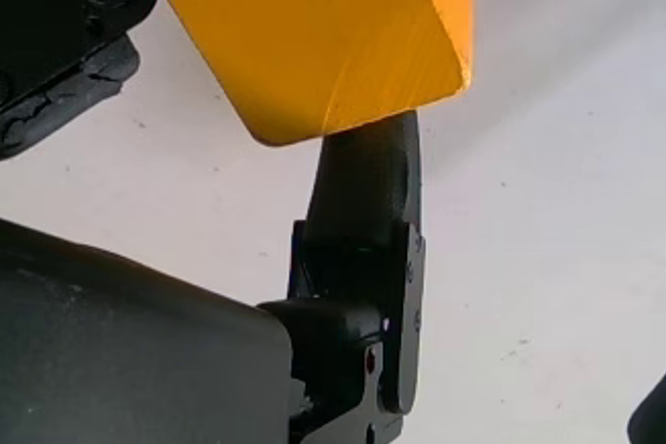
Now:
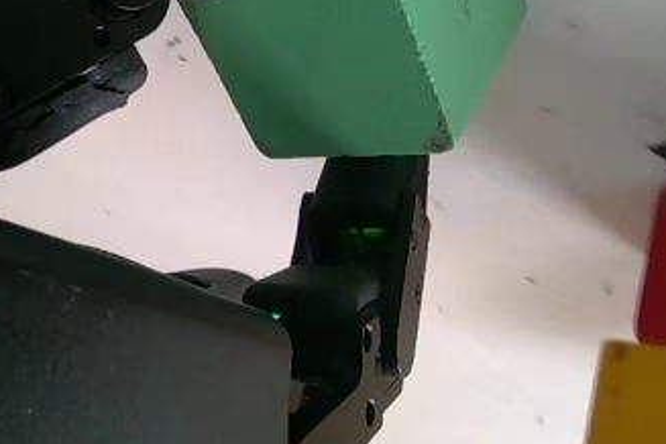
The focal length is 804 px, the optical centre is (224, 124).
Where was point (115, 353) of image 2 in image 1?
on the gripper
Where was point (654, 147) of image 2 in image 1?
out of view
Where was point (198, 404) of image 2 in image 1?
on the gripper
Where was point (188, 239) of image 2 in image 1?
out of view
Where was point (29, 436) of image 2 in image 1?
on the gripper
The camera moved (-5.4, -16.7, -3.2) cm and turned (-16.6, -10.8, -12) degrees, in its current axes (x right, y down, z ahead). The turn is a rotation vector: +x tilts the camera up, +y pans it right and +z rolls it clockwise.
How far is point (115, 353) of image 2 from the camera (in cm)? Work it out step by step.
In image 1: it moves with the camera, so can't triangulate
Depth ≈ 7.3 cm
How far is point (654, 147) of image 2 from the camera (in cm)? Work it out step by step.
In image 1: out of view, so can't triangulate
Depth ≈ 20.4 cm
